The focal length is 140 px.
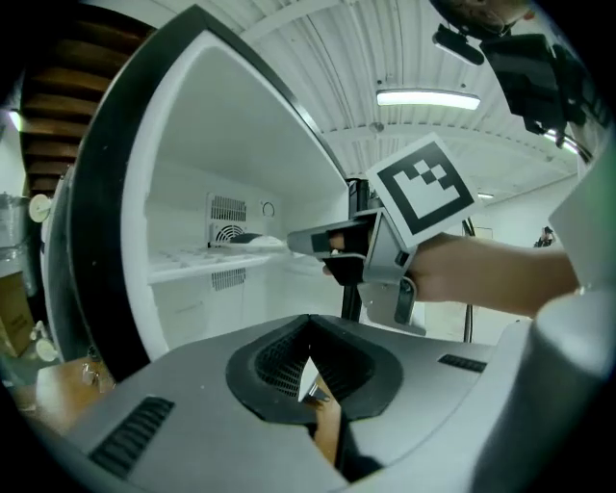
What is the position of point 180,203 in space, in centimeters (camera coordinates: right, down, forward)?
(-23.5, -7.5, 20.6)

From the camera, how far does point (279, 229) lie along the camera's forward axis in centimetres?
46.6

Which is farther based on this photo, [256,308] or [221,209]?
[256,308]

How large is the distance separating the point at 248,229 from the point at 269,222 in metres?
0.078

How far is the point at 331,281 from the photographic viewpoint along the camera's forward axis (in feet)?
1.290

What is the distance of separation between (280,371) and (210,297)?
0.288 m

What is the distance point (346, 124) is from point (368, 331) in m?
3.470

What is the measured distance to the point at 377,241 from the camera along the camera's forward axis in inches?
4.43

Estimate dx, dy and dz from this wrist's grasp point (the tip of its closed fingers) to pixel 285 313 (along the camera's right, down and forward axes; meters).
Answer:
(-0.094, 0.182, 0.358)

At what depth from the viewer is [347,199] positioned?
0.370 meters

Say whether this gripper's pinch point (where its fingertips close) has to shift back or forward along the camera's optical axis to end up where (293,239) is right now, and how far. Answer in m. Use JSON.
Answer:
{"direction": "forward", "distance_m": 0.068}

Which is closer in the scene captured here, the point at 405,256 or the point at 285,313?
the point at 405,256

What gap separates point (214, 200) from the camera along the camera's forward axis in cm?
26.5

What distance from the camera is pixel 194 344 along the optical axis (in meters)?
0.054

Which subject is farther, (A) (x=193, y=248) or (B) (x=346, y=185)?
(B) (x=346, y=185)

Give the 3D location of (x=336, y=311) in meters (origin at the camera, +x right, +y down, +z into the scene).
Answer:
(0.074, 0.190, 0.390)

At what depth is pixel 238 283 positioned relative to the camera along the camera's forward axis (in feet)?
1.124

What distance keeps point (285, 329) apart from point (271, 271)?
0.379 metres

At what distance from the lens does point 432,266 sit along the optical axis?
108mm

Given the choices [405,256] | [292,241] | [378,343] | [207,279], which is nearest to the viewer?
[378,343]

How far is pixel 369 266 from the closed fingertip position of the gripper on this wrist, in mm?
56

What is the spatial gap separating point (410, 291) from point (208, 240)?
13.38 inches

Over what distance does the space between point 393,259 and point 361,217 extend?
45 millimetres

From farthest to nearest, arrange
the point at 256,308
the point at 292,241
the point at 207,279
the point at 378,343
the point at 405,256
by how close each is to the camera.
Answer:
the point at 256,308 > the point at 207,279 > the point at 292,241 > the point at 405,256 > the point at 378,343

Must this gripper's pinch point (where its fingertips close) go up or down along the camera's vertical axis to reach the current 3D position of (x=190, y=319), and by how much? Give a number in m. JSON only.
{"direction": "down", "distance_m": 0.097}

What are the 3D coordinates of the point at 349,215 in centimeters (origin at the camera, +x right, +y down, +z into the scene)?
(10.8, -8.2, 38.3)

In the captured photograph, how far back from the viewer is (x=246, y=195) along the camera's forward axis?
0.337 meters
